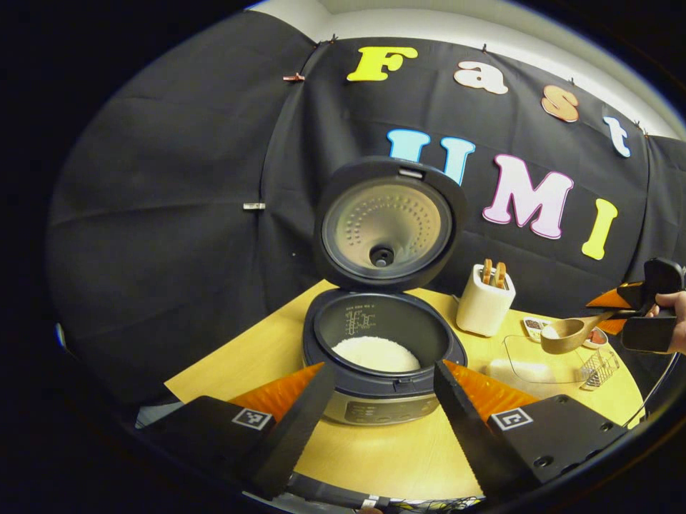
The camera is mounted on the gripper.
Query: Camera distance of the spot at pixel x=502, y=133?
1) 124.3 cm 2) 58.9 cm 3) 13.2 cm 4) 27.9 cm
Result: 2
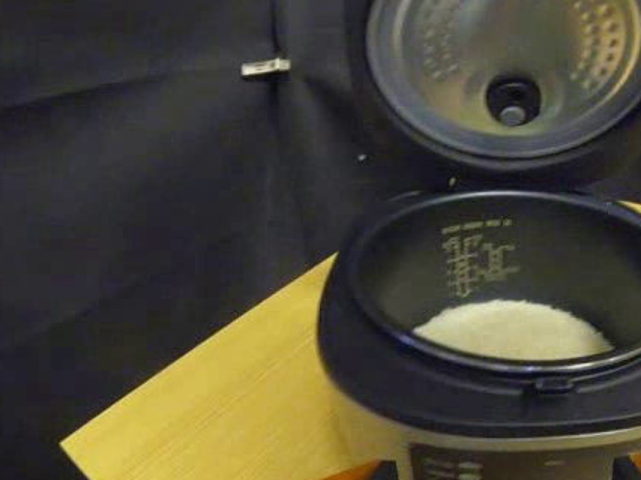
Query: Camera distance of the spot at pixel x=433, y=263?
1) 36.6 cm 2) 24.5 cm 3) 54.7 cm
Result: 1
